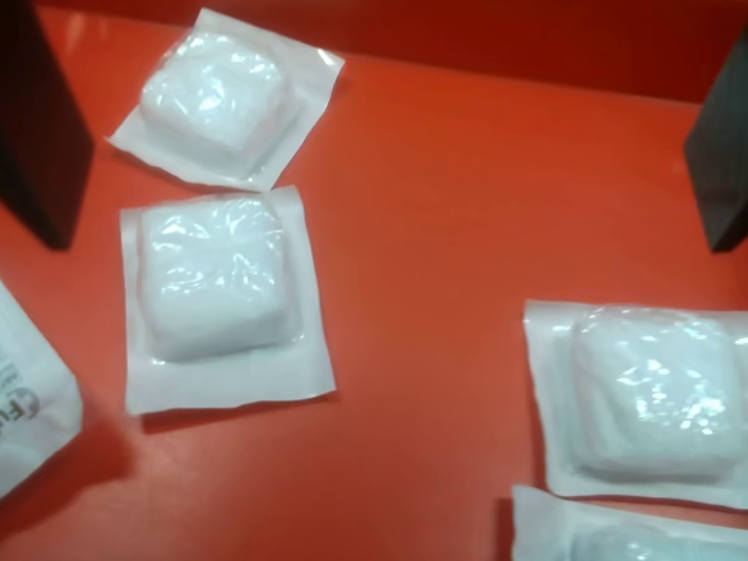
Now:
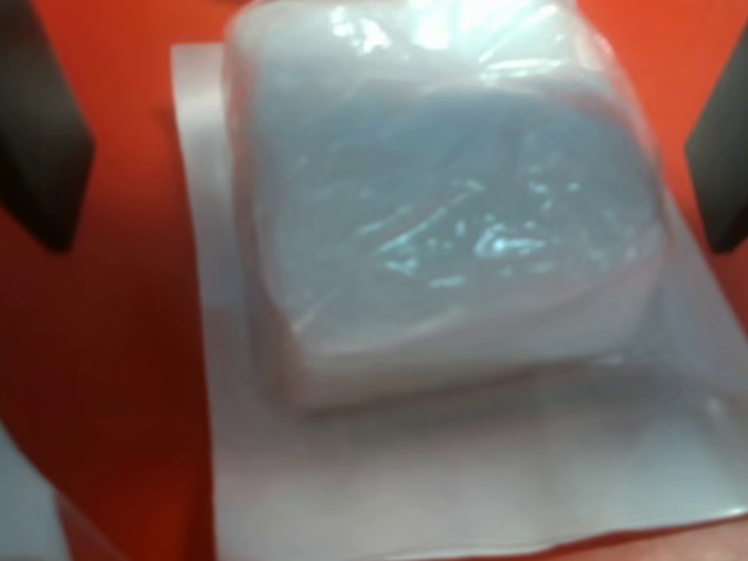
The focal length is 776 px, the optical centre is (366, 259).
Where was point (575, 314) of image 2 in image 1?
[253, 329]
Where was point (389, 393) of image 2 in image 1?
[191, 355]
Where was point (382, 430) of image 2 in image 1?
[189, 368]
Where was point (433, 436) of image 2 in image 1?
[207, 370]
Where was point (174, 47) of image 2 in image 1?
[121, 206]
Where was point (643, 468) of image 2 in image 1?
[280, 382]
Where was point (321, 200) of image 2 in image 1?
[165, 289]
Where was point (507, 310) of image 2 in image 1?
[227, 327]
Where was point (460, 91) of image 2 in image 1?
[219, 249]
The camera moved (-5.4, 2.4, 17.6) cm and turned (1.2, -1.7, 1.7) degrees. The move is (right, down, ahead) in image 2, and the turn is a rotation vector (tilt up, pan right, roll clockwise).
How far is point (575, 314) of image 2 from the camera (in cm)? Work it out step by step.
Match in image 1: (253, 329)
Lens distortion: small
Without the rotation = (253, 329) rotated by (-1.2, 1.7, -1.7) degrees = (279, 348)
Parallax in x = 279 - 575 = -296 px
Pixels from centre = 279 - 366 = -87 px
Depth = (focal length * move right - pixels from centre * move ahead) / parallax = (776 * (-5.4) - (-87) * 17.6) / (-296) = (-4190.4 - (-1531.2)) / (-296) = -2659.2 / (-296) = 9.0 cm
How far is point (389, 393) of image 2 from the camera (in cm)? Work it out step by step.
Match in image 1: (191, 355)
Lens distortion: small
Without the rotation = (191, 355) rotated by (-1.2, 1.7, -1.7) degrees = (218, 376)
Parallax in x = 218 - 389 = -171 px
Pixels from centre = 218 - 366 = -148 px
Depth = (focal length * move right - pixels from centre * move ahead) / parallax = (776 * (-5.4) - (-148) * 17.6) / (-171) = (-4190.4 - (-2604.8)) / (-171) = -1585.6 / (-171) = 9.3 cm
